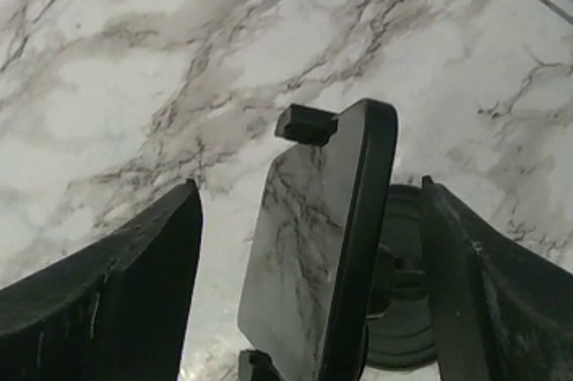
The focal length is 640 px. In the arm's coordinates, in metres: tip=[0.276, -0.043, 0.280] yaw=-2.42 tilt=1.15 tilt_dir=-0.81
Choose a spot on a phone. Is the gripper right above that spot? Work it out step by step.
Phone: at (318, 260)
Where the gripper would land: (315, 207)
Gap right in the image ≈ 0.001 m
Gap up in the image ≈ -0.013 m
Image right, in the arm's axes = (cos(yaw), sin(yaw)) = (cos(-2.42), sin(-2.42)) = (-0.751, -0.661)
Image up, in the arm's axes = (-sin(yaw), cos(yaw)) = (0.661, -0.751)
Move = gap right * image right + gap up * image up = 0.001 * (-0.751, -0.661) + (-0.013) * (0.661, -0.751) = (-0.009, 0.009) m
Target = tip + move = (0.276, -0.043) + (-0.009, 0.009) = (0.267, -0.034) m
Distance to move = sqrt((-0.009)^2 + 0.009^2) = 0.013 m
Lined up (within 0.02 m)? 0.013 < 0.02, so yes
